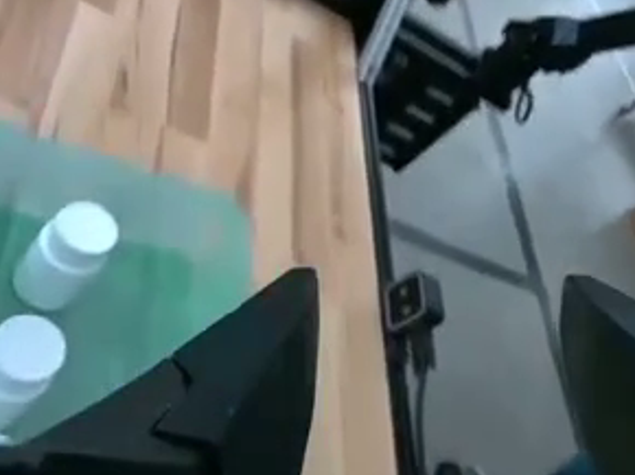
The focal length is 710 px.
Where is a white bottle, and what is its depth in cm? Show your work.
Pixel: (66, 255)
Opposite edges: (38, 232), (90, 279)
Span in pixels = sqrt((90 - 38)^2 + (279 - 232)^2) = 70 px
Actual span ≈ 4.0 cm
Depth = focal length * actual span / span in pixels = 710 * 4.0 / 70 = 40.6 cm
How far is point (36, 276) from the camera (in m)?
0.42
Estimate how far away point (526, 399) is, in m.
2.26
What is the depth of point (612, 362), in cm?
8.8
